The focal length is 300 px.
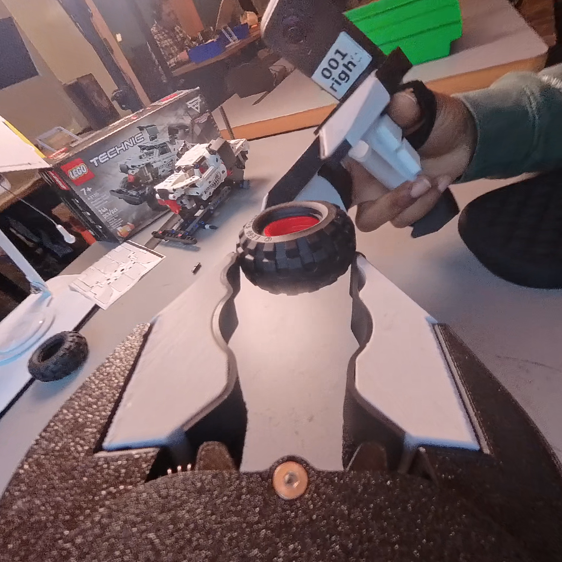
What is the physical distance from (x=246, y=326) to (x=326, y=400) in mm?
113

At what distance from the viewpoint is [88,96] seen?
1778mm

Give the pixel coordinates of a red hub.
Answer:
[293, 226]

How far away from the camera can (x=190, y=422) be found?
0.066m

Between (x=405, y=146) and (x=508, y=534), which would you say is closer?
(x=508, y=534)

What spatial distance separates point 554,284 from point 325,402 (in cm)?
18.9

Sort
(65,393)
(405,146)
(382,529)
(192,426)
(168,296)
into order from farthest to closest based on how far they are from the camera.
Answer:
1. (168,296)
2. (65,393)
3. (405,146)
4. (192,426)
5. (382,529)

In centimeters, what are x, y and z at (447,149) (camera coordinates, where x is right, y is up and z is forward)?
(12.9, 10.0, 22.7)

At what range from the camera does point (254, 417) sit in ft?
0.743

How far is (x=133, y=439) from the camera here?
0.063 meters

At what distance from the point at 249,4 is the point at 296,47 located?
4.883 meters

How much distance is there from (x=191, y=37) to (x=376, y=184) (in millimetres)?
4097

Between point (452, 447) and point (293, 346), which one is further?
point (293, 346)

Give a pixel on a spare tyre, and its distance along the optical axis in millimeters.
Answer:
(57, 356), 324 millimeters

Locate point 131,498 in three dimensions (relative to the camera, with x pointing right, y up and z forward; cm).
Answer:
(-2.5, -3.6, 5.1)

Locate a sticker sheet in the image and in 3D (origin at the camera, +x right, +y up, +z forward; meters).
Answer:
(118, 274), at (-0.233, 0.009, 0.452)

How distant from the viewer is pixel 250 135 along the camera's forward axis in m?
0.706

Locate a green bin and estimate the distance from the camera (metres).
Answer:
(407, 26), 0.561 metres

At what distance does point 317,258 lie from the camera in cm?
12.0

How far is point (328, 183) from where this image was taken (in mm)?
222

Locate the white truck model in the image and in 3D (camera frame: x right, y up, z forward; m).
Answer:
(200,174), at (-0.114, 0.152, 0.448)

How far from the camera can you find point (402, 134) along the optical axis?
7.13 inches
